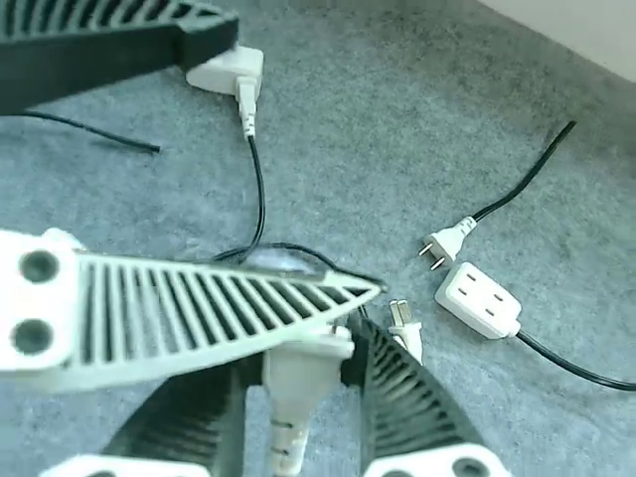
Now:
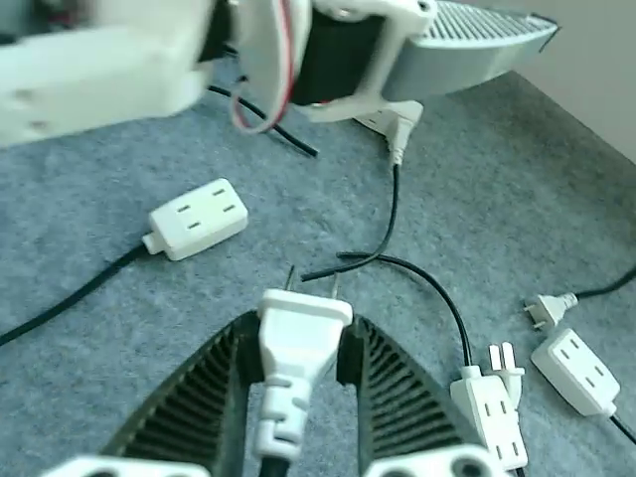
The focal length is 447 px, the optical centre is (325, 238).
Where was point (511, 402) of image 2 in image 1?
hidden
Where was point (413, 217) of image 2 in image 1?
[288, 185]
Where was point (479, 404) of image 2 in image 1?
hidden
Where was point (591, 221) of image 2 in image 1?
[487, 121]
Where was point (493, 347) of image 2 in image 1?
[392, 304]
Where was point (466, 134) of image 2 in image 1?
[333, 60]
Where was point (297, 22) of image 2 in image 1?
out of view
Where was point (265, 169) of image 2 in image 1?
[106, 187]
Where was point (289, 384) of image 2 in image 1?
moved
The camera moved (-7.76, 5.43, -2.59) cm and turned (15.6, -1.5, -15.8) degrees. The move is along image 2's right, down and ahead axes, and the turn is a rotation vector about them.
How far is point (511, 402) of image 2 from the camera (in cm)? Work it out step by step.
In image 1: hidden, so can't triangulate
Depth ≈ 24.7 cm
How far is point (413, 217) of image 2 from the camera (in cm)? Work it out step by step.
In image 1: (288, 185)
Lens distortion: small
Without the rotation = (288, 185) rotated by (-15.6, 1.5, 15.8) degrees = (299, 299)
Disparity in x = 299 - 413 = -114 px
Pixels from centre = 299 - 325 = -26 px
Depth = (focal length * move right - pixels from centre * move ahead) / disparity = (447 * (-7.76) - (-26) * (-2.59)) / (-114) = (-3468.72 - 67.34) / (-114) = -3536.06 / (-114) = 31.0 cm
